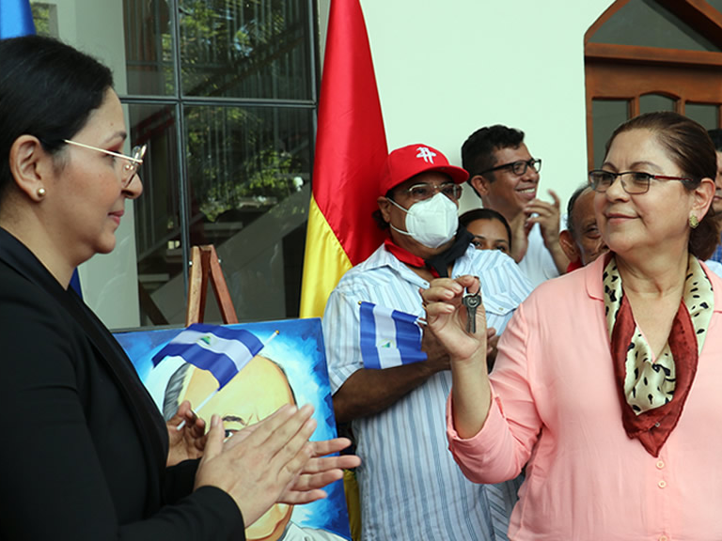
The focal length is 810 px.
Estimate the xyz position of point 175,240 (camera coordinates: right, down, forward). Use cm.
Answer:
(-76, -12, 331)

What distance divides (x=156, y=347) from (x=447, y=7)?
2040mm

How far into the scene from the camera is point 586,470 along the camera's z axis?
1.63 m

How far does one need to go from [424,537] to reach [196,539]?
1.55 meters

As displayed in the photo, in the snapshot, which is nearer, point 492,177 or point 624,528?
point 624,528

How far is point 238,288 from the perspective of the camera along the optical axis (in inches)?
135

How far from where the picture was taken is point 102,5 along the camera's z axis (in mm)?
3311

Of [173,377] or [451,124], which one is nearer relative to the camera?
[173,377]

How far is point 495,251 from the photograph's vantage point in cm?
282

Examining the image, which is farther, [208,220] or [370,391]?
[208,220]

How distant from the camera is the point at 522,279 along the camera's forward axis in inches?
108

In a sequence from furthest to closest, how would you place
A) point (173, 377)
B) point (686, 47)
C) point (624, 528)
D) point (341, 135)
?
point (686, 47)
point (341, 135)
point (173, 377)
point (624, 528)

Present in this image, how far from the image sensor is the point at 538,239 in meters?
3.60

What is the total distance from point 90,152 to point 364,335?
1407 mm

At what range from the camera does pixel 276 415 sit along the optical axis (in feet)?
3.90

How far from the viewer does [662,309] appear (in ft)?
5.82

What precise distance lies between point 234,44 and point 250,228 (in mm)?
776

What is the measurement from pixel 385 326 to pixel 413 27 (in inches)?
62.3

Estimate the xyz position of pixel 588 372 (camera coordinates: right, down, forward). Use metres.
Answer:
(0.47, 0.21, 1.67)

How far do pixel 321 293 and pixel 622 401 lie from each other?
1.55 m

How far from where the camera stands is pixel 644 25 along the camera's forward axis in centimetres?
425

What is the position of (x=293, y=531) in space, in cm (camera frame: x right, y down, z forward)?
(-18, 72, 224)

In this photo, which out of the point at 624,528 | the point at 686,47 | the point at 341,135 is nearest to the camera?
the point at 624,528
